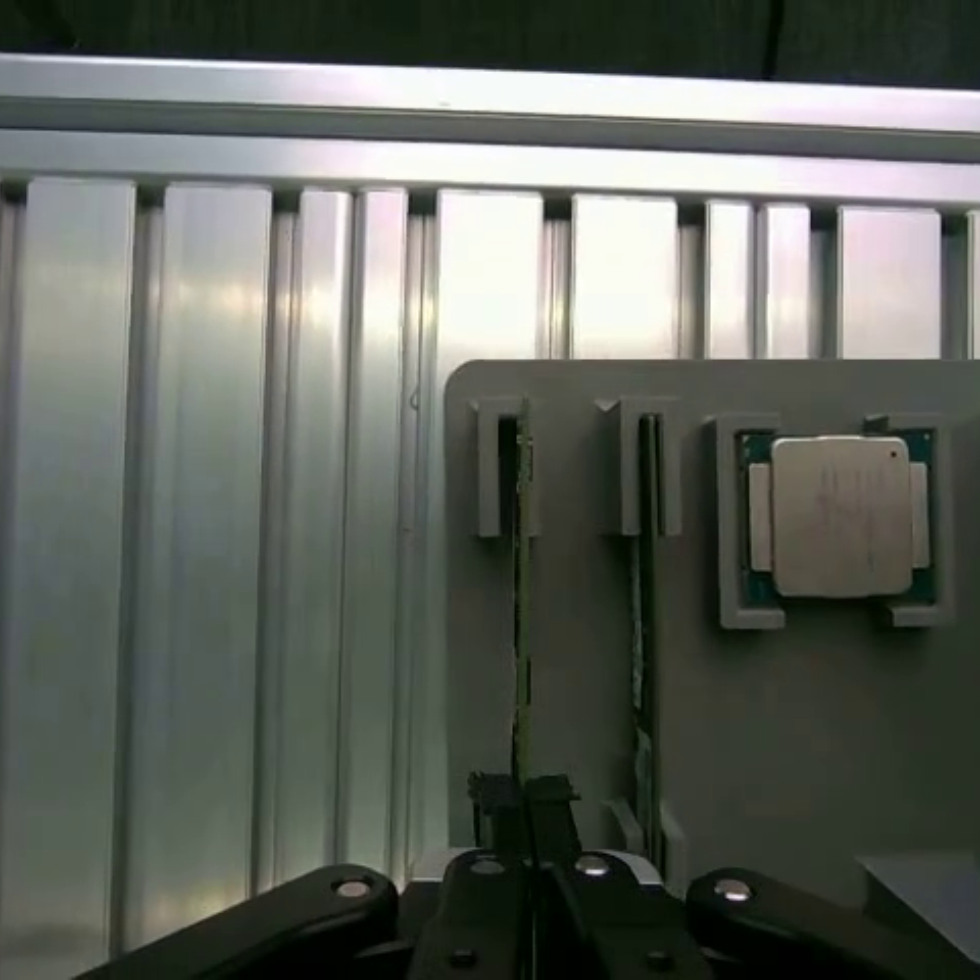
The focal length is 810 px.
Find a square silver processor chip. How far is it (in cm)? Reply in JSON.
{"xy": [840, 488], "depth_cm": 21.4}
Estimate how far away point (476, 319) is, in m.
0.234
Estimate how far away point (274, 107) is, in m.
0.235
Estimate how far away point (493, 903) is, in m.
0.098
